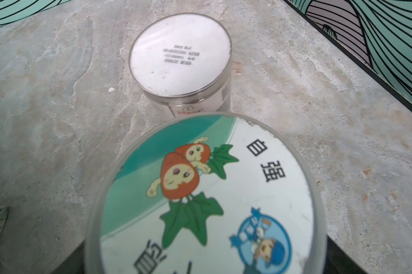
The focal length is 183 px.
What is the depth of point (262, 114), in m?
0.233
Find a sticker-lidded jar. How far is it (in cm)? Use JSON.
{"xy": [208, 194], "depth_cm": 6.6}
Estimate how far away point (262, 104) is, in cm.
23.9
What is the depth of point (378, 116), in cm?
22.3
